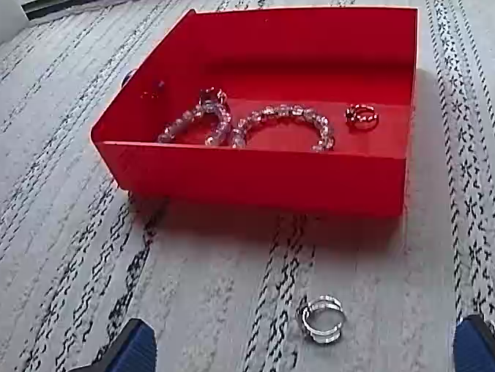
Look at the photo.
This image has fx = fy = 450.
### Would a finger opening of 0.1 m be too small for the red tray seen at (326, 60)? (Y/N)
Y.

### which way should the red tray seen at (326, 60) move sideways to be horizontally centered in the image? one word please.
Left.

